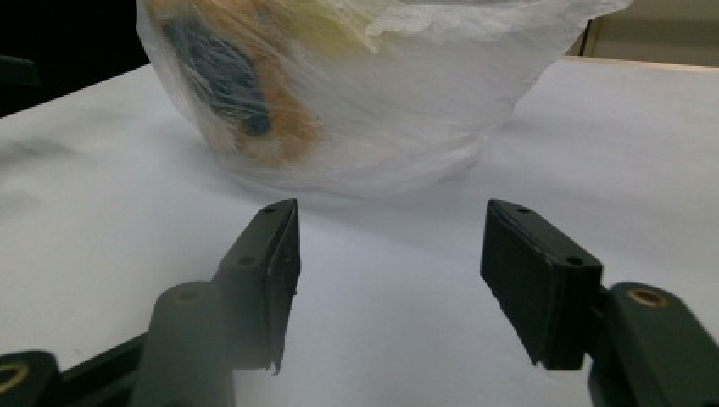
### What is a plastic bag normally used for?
It is normally used for holding and carrying items.

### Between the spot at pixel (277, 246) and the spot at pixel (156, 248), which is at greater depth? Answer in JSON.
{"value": "spot at pixel (156, 248)"}

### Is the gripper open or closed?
The gripper is open.

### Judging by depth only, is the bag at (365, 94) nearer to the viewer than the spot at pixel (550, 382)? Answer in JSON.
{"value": false}

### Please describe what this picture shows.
The picture shows two dark gripper fingers above a white surface, with a translucent plastic bag holding orange-brown and dark items in front of them.

